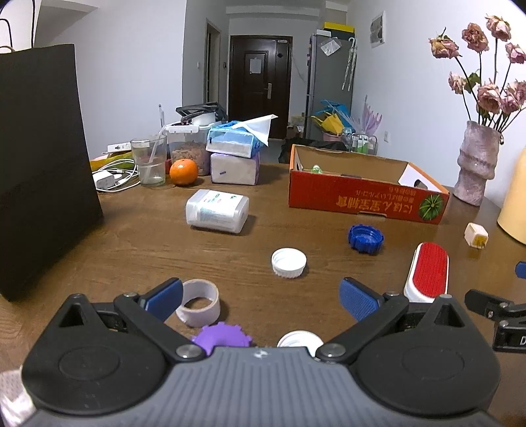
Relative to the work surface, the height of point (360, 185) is 5.9 cm.
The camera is 20.1 cm above the work surface.
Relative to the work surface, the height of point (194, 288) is 1.9 cm.
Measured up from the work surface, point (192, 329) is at 0.0 cm.
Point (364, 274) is 0.0 cm above the work surface.
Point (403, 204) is 3.5 cm above the work surface.
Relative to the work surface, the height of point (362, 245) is 1.6 cm.
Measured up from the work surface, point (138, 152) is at 7.9 cm.
